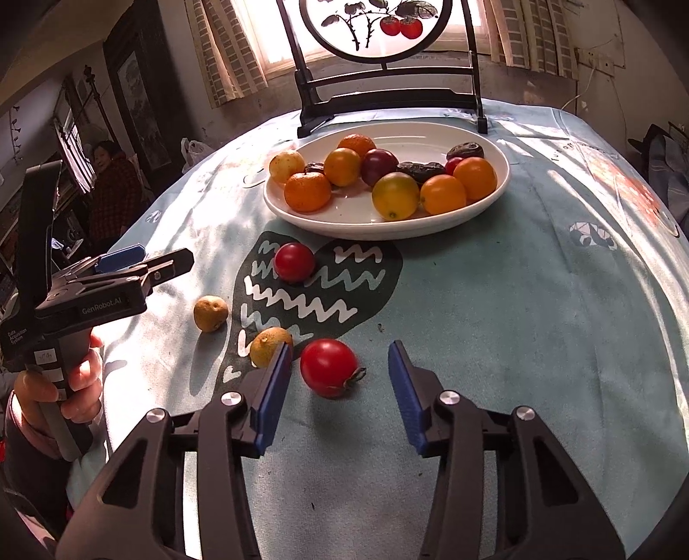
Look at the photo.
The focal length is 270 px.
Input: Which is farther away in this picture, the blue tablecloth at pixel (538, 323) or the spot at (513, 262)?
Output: the spot at (513, 262)
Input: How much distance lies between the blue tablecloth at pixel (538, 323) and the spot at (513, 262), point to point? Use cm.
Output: 5.3 centimeters
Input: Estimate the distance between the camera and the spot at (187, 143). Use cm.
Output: 101.8 centimeters
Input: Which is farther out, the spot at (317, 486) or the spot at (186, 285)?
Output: the spot at (186, 285)
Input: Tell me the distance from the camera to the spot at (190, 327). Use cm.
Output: 19.7 centimeters
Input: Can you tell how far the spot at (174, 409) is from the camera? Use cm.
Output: 14.7 centimeters
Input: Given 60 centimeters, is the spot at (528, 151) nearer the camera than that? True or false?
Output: true
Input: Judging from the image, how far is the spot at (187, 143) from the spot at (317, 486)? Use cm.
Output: 141.4 centimeters
